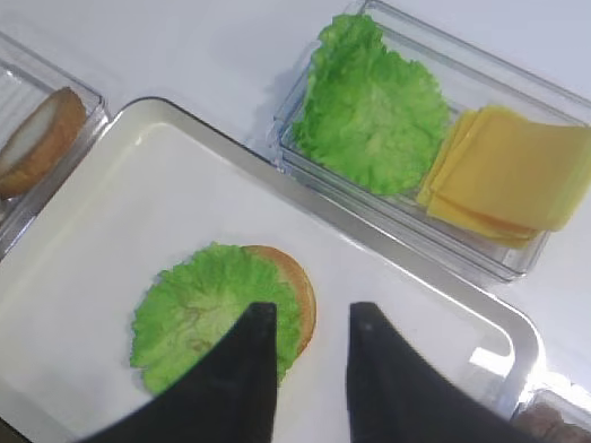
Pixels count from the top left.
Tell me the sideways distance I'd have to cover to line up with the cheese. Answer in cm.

Looks like 14.4cm to the right.

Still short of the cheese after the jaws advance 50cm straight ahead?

No.

